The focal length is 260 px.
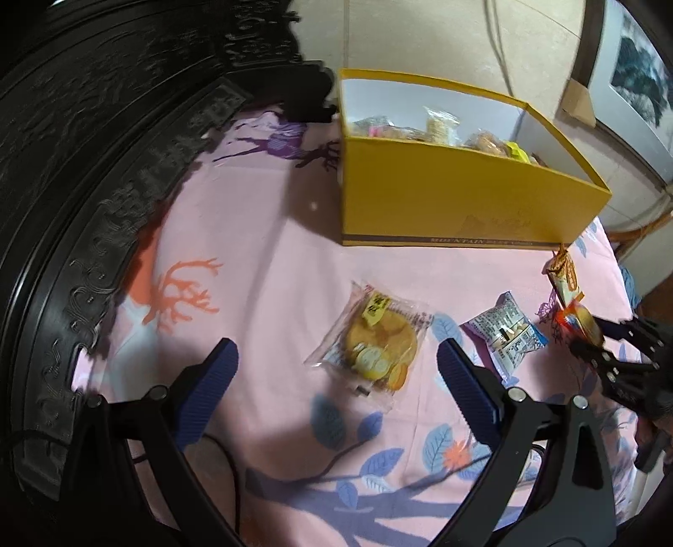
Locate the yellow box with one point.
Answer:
[462,202]

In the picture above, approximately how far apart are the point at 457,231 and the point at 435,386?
0.485 ft

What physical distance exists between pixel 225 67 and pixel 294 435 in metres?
0.525

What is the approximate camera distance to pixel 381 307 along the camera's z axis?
0.633 feet

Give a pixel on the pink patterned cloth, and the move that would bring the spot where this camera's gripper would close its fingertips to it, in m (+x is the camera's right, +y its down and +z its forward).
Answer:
(252, 274), offset (-0.081, -0.029, 0.111)

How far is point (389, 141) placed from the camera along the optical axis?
15.7 centimetres

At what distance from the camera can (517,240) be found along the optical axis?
0.242 m

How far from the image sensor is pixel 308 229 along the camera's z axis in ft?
0.887

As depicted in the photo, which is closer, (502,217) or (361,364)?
(361,364)

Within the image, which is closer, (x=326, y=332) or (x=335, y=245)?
(x=326, y=332)

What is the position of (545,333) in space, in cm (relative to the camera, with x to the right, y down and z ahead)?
(22.3, 6.9, 20.1)

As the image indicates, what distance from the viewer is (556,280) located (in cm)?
22.6

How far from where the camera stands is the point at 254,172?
33.0cm

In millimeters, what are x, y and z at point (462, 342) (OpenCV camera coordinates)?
(112, 66, 203)

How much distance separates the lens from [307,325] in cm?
21.4

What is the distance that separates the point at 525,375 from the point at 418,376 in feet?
0.375

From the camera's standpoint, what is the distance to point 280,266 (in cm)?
24.4

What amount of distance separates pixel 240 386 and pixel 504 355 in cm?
22.4

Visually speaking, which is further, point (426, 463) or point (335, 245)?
point (335, 245)
